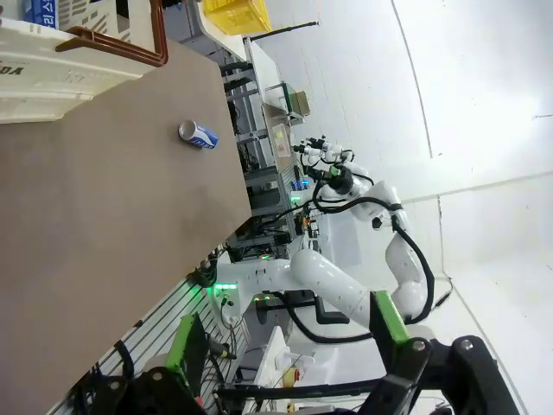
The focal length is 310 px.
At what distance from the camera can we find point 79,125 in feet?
1.354

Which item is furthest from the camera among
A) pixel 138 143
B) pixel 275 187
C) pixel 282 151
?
pixel 275 187

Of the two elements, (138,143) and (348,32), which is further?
(348,32)

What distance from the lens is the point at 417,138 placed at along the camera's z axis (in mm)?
4030

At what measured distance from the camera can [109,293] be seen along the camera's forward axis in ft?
1.412

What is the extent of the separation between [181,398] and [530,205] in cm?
533.5

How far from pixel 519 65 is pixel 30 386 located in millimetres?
5429

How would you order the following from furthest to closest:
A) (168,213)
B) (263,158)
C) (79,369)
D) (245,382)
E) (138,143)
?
(263,158), (245,382), (168,213), (138,143), (79,369)

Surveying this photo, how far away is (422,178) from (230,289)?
389.9 centimetres

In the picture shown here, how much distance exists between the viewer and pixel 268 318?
148.81 inches

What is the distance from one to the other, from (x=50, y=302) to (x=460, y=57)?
490.8cm

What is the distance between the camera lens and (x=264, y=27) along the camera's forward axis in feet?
3.796

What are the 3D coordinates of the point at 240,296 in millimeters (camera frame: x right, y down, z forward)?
(-124, 285, 1040)

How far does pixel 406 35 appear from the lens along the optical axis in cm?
367.9

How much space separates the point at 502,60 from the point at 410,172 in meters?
2.290

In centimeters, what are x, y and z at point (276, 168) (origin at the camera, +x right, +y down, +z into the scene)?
(0.1, -34.7, 243.4)

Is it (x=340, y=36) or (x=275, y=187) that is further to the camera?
(x=340, y=36)

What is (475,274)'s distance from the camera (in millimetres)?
3909

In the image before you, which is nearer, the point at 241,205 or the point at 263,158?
the point at 241,205

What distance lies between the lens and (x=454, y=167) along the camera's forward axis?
155.80 inches

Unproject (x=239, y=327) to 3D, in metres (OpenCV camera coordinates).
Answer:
(-0.147, 0.454, 1.181)

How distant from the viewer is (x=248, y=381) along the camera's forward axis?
1060 mm

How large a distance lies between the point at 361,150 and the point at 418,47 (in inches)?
68.98
